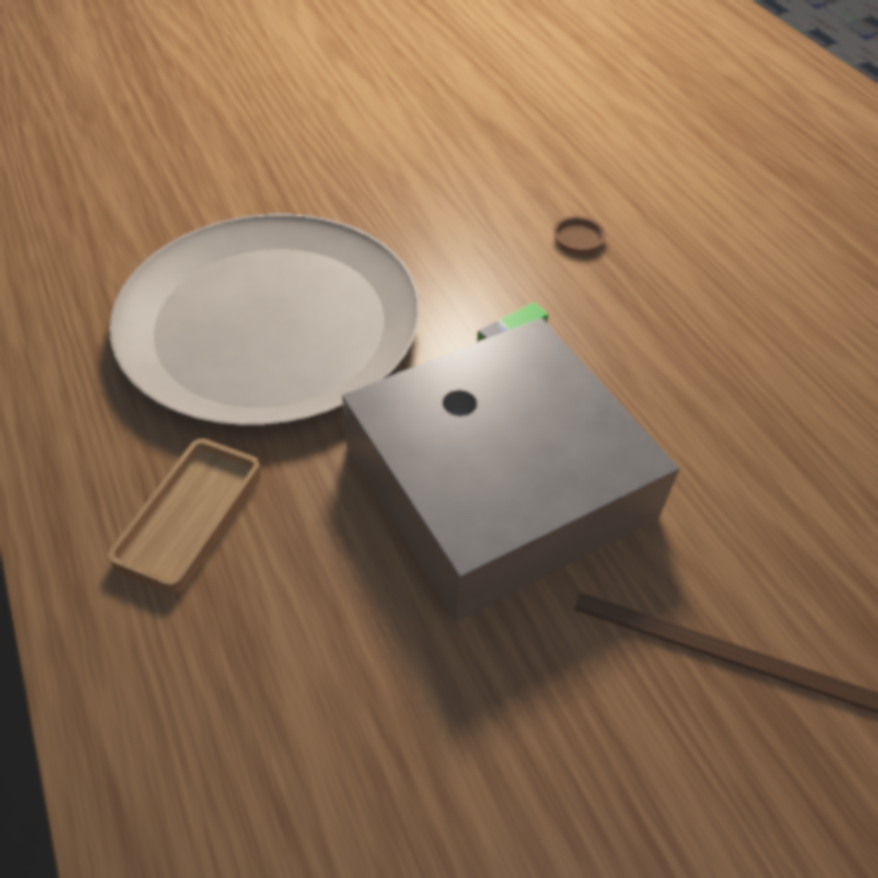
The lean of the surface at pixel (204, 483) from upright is 90°.
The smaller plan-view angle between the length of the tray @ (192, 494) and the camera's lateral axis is 68°.
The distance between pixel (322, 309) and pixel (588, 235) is 28.8cm.
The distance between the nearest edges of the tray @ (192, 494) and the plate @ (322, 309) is 1.6cm.
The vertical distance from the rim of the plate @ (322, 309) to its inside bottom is 1.8cm.
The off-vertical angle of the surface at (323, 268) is 90°.
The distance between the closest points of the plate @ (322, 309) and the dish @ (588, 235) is 16.3cm.
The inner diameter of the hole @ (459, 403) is 2.7cm.
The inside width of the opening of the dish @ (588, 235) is 4.6cm.
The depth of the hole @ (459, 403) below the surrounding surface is 2.3cm.
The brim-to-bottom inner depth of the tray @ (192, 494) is 1.1cm.
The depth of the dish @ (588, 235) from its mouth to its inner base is 0.8cm.
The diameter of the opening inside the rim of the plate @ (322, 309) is 26.7cm.
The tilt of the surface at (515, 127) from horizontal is 0°.
